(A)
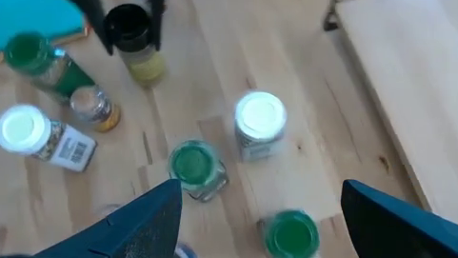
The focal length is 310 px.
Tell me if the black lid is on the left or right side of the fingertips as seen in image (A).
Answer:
left
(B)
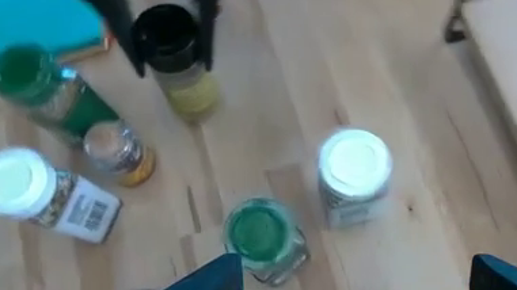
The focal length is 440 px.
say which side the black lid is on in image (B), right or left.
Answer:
left
